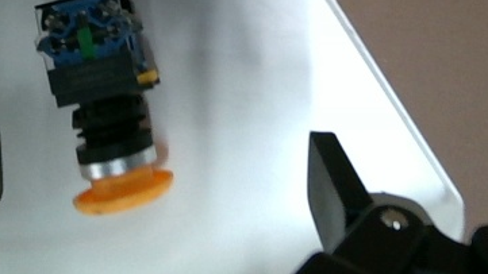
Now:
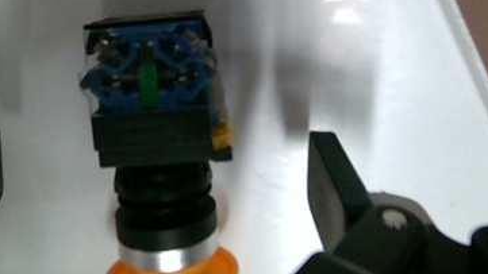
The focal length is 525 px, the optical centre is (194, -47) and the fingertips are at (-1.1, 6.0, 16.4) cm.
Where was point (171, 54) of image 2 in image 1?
[99, 18]
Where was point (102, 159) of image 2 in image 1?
[58, 101]
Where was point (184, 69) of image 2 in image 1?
[110, 27]
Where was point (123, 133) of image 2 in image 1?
[71, 79]
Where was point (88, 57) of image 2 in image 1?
[41, 29]
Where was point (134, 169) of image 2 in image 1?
[83, 104]
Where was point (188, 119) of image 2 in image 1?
[116, 63]
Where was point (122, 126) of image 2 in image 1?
[69, 74]
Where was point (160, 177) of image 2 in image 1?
[102, 108]
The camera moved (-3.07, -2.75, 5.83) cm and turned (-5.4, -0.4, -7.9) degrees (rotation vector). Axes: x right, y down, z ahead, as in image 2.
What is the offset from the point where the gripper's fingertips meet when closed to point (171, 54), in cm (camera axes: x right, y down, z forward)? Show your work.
Match in image 1: (99, 18)
Lens distortion: small
Without the rotation = (99, 18) rotated by (5.4, 0.4, 7.9) degrees = (99, -45)
Disparity in y = -45 - 54 = -99 px
Pixels from centre = -45 - (-47) = 2 px
Depth = (focal length * move down - pixels from centre * move ahead) / disparity = (525 * (-2.75) - 2 * 5.83) / (-99) = (-1443.75 - 11.66) / (-99) = -1455.41 / (-99) = 14.7 cm
Right of the camera = (x - centre x) * depth / focal length = (171 - 194) * 14.7 / 525 = -0.6 cm
Down from the camera = (y - centre y) * depth / focal length = (54 - (-47)) * 14.7 / 525 = 2.8 cm
From the fingertips = (right, down, depth) - fingertips = (-0.6, 2.8, 14.7) - (-1.1, 6.0, 16.4) = (0.5, -3.2, -1.7) cm
If I closed now, would that point be between the fingertips? no
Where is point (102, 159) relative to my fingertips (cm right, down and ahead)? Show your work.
Match in image 1: (58, 101)
Lens distortion: small
Without the rotation = (58, 101) rotated by (5.4, 0.4, 7.9) degrees = (49, 30)
Disparity in y = 30 - 159 = -129 px
Pixels from centre = 30 - (-47) = 77 px
Depth = (focal length * move down - pixels from centre * move ahead) / disparity = (525 * (-2.75) - 77 * 5.83) / (-129) = (-1443.75 - 448.91) / (-129) = -1892.66 / (-129) = 14.7 cm
Right of the camera = (x - centre x) * depth / focal length = (102 - 194) * 14.7 / 525 = -2.6 cm
Down from the camera = (y - centre y) * depth / focal length = (159 - (-47)) * 14.7 / 525 = 5.8 cm
From the fingertips = (right, down, depth) - fingertips = (-2.6, 5.8, 14.7) - (-1.1, 6.0, 16.4) = (-1.5, -0.2, -1.7) cm
If I closed now, would that point be between the fingertips? yes
